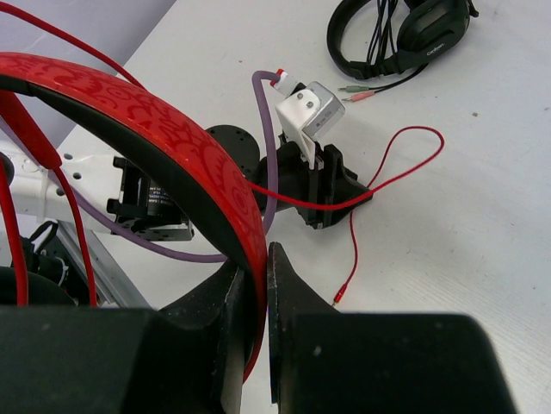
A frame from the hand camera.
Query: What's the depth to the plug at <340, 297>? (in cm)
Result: 41.1 cm
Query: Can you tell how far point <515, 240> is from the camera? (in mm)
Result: 362 mm
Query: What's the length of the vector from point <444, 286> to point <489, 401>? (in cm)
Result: 38.9 cm
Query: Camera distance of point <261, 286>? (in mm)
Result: 114 mm
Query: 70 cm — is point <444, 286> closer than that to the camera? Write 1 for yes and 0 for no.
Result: 1
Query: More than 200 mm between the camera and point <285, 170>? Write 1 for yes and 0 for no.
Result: 1
